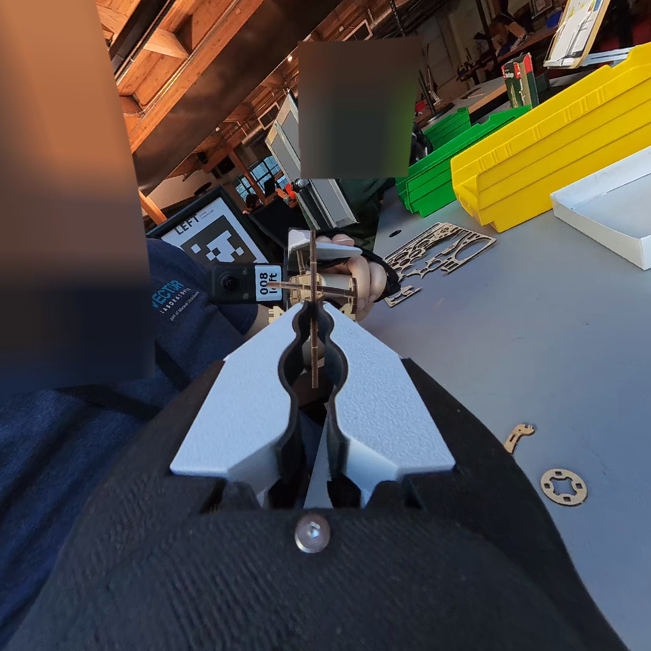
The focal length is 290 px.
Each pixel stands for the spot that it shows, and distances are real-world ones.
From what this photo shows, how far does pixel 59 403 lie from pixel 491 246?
54.0cm

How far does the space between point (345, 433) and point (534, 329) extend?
0.968 ft

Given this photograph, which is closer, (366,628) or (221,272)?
(366,628)

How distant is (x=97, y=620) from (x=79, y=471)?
0.750 feet

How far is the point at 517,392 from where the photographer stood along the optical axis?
0.814 feet

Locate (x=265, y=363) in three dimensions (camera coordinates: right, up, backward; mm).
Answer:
(-19, -12, -93)

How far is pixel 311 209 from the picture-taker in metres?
0.807

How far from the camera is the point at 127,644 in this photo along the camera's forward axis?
38mm

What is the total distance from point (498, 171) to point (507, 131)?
212 mm

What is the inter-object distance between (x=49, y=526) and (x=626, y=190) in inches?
25.81

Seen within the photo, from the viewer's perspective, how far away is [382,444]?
0.227ft

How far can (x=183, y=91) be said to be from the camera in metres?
4.418

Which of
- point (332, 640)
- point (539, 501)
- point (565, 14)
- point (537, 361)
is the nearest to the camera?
point (332, 640)

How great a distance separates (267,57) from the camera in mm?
4182

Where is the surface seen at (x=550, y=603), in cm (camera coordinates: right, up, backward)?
(3.3, -4.0, -4.3)

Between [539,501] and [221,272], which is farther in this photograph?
[221,272]

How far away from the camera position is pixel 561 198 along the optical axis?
15.88 inches

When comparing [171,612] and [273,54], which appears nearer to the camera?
[171,612]

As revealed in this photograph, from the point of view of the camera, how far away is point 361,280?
11.25 inches

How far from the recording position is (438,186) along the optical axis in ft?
2.359

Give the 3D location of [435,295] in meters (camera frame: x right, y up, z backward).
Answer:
(0.160, 0.044, -0.432)

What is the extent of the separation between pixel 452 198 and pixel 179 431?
0.824m

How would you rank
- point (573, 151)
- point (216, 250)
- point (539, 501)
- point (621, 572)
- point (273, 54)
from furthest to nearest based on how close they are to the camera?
point (273, 54), point (216, 250), point (573, 151), point (621, 572), point (539, 501)
